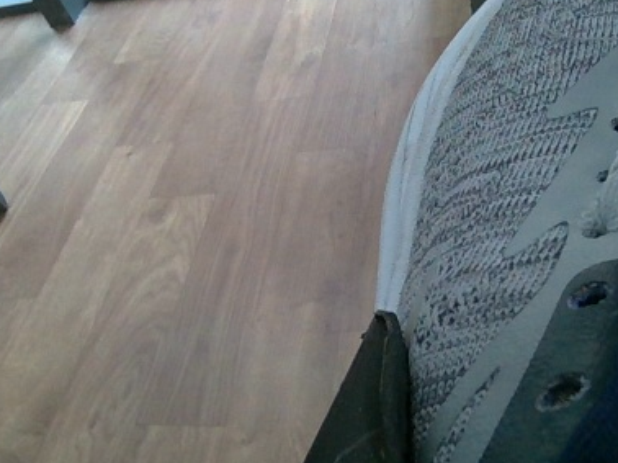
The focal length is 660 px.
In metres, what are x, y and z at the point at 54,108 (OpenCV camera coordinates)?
(-0.478, -0.232, 1.241)

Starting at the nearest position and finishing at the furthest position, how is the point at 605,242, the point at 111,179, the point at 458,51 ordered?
the point at 605,242 → the point at 458,51 → the point at 111,179

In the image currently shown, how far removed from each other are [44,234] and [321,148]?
1.409ft

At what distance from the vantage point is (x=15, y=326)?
87.6cm

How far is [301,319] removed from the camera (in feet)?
2.440

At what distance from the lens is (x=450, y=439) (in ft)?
0.238

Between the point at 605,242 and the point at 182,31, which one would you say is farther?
the point at 182,31

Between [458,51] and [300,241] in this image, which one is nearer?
[458,51]

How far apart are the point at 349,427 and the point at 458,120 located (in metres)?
0.069

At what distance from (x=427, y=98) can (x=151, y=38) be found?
4.145ft

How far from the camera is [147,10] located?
4.658ft

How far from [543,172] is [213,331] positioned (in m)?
0.704

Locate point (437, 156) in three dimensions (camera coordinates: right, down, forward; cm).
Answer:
(2.4, -1.4, 12.3)

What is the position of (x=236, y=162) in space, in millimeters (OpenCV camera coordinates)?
(-106, -102, 965)

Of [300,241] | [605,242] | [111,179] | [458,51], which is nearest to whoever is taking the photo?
[605,242]

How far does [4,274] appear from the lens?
95.4 cm

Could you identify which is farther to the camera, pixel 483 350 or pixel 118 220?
pixel 118 220

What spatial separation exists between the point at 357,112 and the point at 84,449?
567mm

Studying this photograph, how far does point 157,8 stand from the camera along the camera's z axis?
4.635ft

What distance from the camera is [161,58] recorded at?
125.6 cm

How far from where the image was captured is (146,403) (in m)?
0.736

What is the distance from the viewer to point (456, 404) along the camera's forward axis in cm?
7.5

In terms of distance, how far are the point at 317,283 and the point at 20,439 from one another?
37.5cm
